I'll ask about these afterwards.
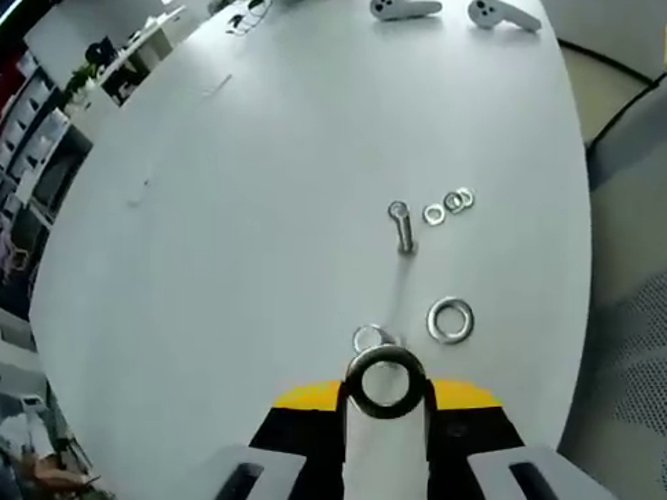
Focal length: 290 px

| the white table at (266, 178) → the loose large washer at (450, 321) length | 241 mm |
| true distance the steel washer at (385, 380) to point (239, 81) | 518 mm |
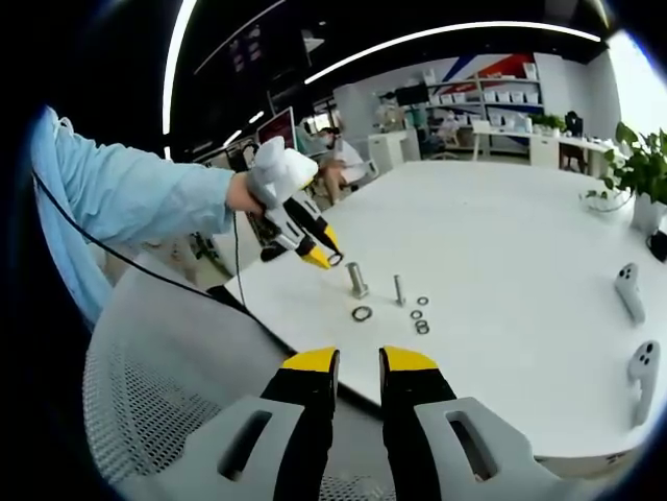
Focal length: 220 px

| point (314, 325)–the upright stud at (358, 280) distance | 112 mm |
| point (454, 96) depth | 4299 mm |
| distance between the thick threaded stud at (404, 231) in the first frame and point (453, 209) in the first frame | 70 mm |
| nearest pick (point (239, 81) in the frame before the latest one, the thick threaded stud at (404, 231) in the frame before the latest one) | The thick threaded stud at (404, 231) in the frame before the latest one |
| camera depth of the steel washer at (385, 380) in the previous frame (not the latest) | 202 mm |
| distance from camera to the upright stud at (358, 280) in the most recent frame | 382 mm |
